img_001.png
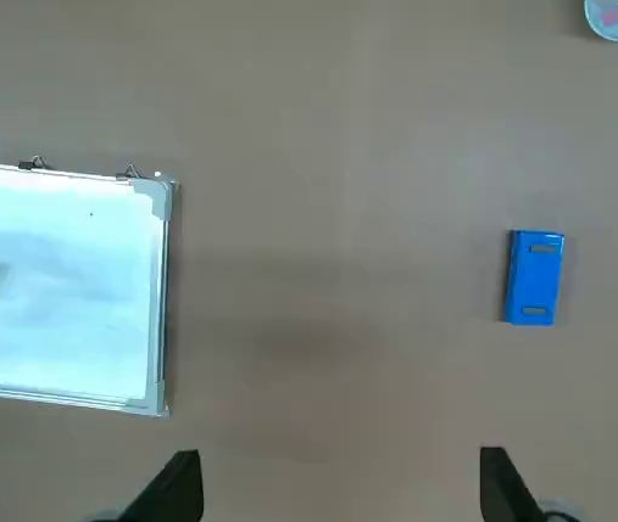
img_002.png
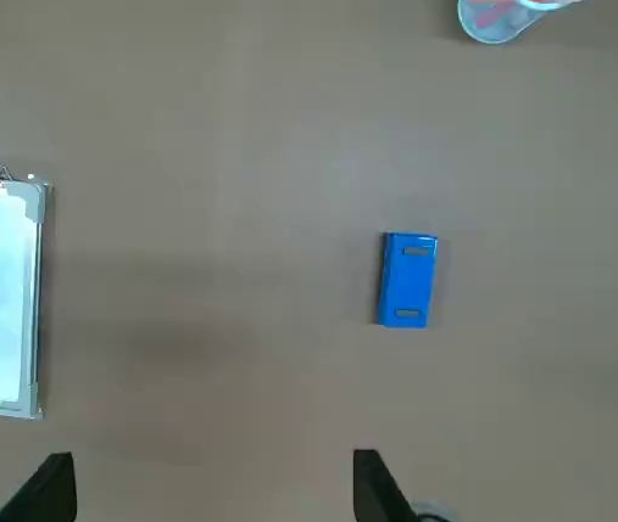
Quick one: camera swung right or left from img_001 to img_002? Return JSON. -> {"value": "right"}
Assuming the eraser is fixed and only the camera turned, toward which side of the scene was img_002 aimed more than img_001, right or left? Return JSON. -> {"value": "right"}
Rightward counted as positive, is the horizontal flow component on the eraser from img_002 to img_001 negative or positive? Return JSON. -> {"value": "positive"}
